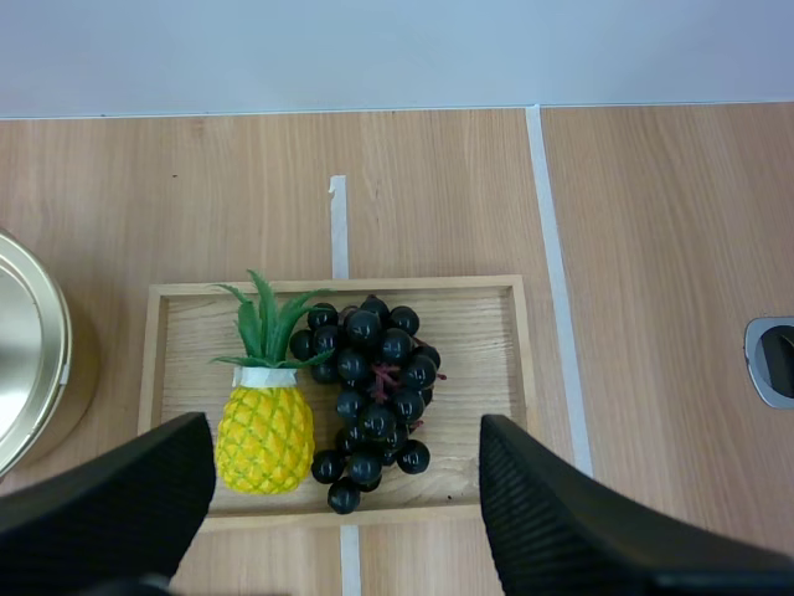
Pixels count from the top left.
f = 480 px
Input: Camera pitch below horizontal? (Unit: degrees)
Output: 76
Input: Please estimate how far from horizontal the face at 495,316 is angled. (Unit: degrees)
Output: 1
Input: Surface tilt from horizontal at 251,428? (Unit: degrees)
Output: 6
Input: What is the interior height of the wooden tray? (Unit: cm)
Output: 1.5
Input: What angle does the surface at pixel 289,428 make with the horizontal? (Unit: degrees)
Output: 34
